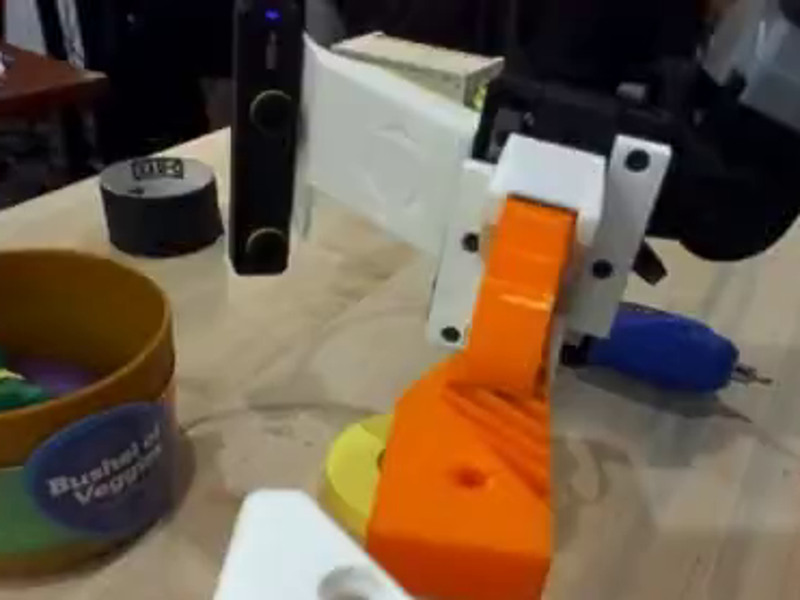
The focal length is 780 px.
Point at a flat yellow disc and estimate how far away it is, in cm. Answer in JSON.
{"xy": [348, 462], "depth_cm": 40.0}
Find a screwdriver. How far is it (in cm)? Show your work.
Location: (660, 344)
Edges: (669, 390), (688, 317)
Size in pixels = √((688 − 669)² + (390 − 317)²) = 75 px
Real size ≈ 4.6 cm
Distance from the camera = focal length × real size ÷ size in pixels = 780 × 4.6 ÷ 75 = 47.8 cm
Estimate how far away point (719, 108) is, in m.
0.329
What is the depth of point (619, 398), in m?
0.491
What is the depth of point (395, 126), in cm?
30.7
